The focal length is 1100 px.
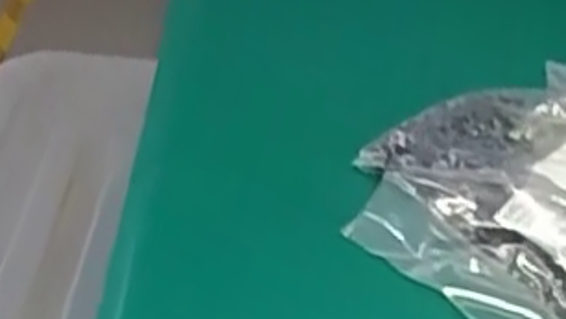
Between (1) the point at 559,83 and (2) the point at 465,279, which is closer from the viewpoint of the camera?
(2) the point at 465,279

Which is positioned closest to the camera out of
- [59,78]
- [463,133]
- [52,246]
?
[463,133]

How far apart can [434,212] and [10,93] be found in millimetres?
752

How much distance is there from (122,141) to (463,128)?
0.535 metres

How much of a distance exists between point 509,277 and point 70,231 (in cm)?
61.1

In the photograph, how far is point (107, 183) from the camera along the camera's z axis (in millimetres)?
962

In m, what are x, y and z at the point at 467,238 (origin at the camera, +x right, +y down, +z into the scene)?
(0.073, 0.032, 0.436)

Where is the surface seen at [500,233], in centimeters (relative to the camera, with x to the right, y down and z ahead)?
(8.5, 2.9, 42.9)

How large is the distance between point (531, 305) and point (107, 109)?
2.124 ft

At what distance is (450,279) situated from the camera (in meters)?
0.423

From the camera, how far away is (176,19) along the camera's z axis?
1.273 metres

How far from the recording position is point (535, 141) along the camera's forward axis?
1.525ft

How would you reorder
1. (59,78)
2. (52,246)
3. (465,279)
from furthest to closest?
(59,78) > (52,246) > (465,279)

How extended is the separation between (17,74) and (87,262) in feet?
0.848

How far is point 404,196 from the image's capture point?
453mm

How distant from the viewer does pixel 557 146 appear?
1.446 ft

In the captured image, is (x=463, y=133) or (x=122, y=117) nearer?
(x=463, y=133)

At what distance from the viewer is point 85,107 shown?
1.023m

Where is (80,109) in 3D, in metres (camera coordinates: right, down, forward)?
(-0.186, -0.046, 1.030)

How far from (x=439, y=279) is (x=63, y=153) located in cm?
65.1

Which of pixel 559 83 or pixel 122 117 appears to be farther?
pixel 122 117

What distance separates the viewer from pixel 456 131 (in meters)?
0.476

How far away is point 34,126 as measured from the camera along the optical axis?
1.066 meters
